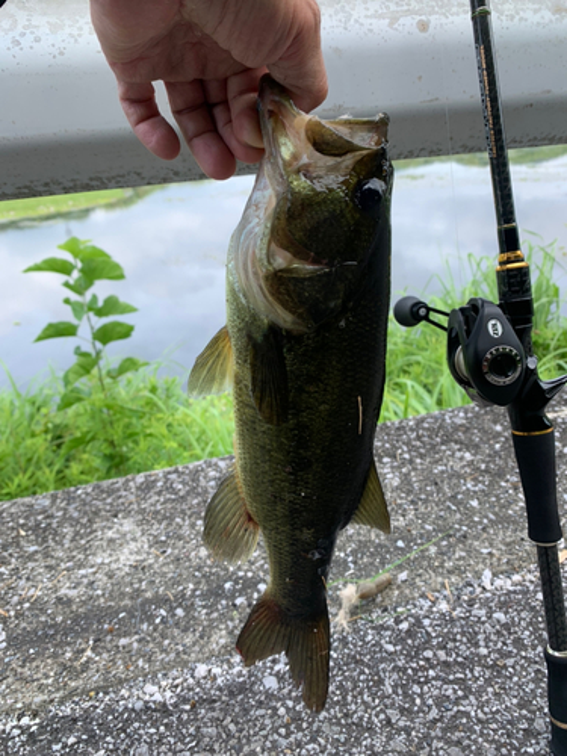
### Work out whether the fish or the rod grip near [539, 484] is the more distant one. Answer in a sentence.
In terms of distance to the camera, between the fish and the rod grip near [539, 484] the larger belongs to the rod grip.

### Range to the baitcasting reel? Answer in a sentence.
Along the camera's viewing axis, the baitcasting reel is 47.5 cm out.

### Distance between the fish near [301, 369] and the rod grip near [539, 484] please
Answer in a sentence.
The fish near [301, 369] and the rod grip near [539, 484] sit about 19.8 cm from each other.

